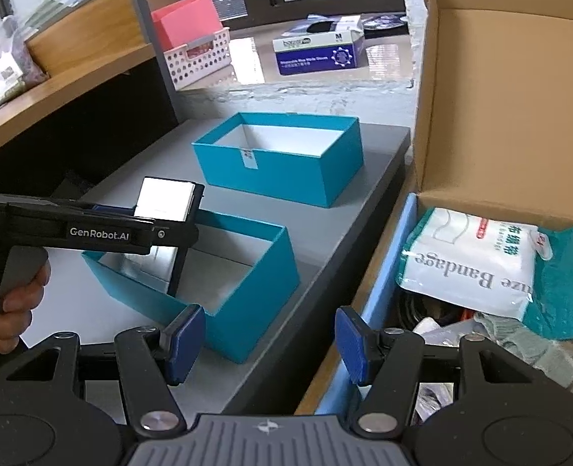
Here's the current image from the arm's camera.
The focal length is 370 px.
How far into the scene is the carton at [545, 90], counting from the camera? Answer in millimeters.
~272mm.
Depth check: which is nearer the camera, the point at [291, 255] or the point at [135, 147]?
The point at [291, 255].
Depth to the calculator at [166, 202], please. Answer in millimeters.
~291mm.
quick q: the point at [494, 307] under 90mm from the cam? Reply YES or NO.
NO.
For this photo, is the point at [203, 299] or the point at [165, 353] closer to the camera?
The point at [165, 353].
